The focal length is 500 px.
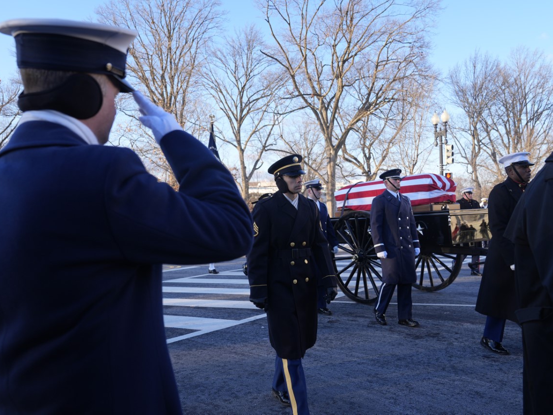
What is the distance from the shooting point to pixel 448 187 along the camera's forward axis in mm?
8483

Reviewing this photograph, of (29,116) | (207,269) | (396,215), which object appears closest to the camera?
(29,116)

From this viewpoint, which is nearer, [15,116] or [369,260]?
[369,260]

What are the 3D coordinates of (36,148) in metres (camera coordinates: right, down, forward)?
(-0.54, -0.13, 1.11)

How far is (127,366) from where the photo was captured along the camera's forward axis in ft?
3.76

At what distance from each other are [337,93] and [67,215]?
70.6ft

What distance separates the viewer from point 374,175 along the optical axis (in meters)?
27.9

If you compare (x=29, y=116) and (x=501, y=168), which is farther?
(x=501, y=168)

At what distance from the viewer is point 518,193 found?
200 inches

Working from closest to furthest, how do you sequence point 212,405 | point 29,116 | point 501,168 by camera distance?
point 29,116 → point 212,405 → point 501,168

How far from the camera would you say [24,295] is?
106 cm

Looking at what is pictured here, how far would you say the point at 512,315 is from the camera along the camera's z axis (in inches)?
193

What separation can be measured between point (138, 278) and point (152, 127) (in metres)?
0.40

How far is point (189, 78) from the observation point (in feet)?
75.5

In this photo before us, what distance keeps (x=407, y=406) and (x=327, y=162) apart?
62.8ft

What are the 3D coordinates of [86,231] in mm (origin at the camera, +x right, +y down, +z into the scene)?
(-409, 52, 1060)

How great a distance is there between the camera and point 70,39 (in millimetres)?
1136

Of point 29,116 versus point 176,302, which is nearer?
point 29,116

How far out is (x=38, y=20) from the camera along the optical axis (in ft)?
3.69

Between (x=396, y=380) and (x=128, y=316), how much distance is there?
365cm

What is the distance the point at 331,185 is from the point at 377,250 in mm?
16018

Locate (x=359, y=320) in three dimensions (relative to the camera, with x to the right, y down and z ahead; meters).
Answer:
(1.12, 1.53, 6.72)

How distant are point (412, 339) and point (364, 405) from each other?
6.81ft
